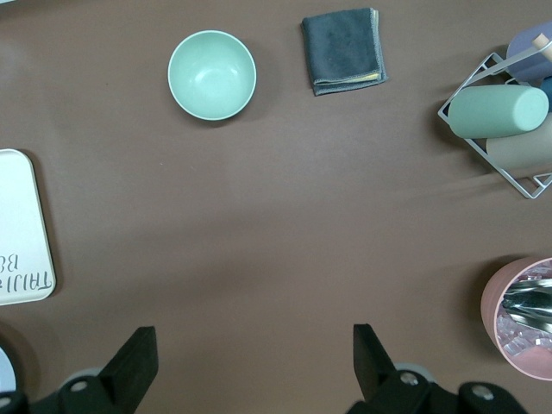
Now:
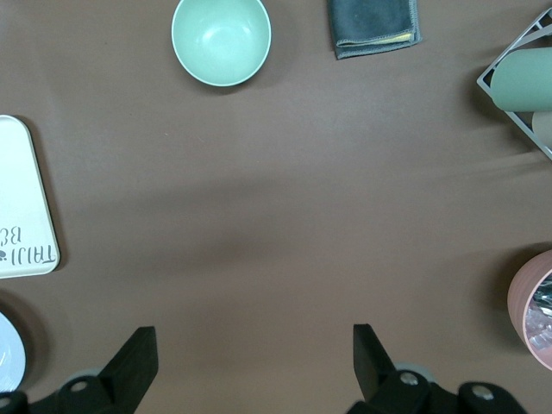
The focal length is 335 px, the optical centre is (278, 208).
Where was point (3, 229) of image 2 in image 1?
[1, 257]
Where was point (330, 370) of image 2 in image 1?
[320, 387]
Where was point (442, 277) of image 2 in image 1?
[420, 290]
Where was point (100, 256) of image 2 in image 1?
[95, 281]
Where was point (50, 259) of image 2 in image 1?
[46, 285]
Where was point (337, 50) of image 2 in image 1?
[315, 88]
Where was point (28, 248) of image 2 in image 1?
[24, 275]
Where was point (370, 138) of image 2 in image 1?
[347, 164]
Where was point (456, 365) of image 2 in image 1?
[439, 376]
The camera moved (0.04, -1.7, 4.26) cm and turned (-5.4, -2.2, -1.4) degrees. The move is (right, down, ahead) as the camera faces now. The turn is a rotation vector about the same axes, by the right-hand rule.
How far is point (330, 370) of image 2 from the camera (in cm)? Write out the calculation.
In image 1: (320, 387)
Lens distortion: small
Without the rotation = (320, 387) rotated by (5.4, 2.2, 1.4) degrees = (327, 350)
Parallax in y = 350 - 370 = -20 px
Pixels from centre = 350 - 208 = 142 px
Depth = (focal length * move down - pixels from centre * move ahead) / parallax = (335 * (-1.7) - 142 * 4.26) / (-20) = (-569.5 - 604.92) / (-20) = -1174.42 / (-20) = 58.7 cm
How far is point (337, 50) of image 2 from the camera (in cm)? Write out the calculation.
In image 1: (315, 88)
Lens distortion: small
Without the rotation = (315, 88) rotated by (5.4, 2.2, 1.4) degrees = (333, 51)
Parallax in x = 333 - 337 = -4 px, too small to triangulate
Estimated depth ≈ 49.1 cm
